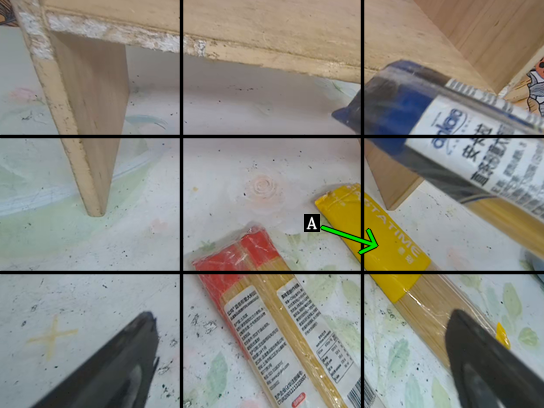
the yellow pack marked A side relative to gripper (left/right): Right
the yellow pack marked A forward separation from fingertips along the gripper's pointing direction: 23.0 cm
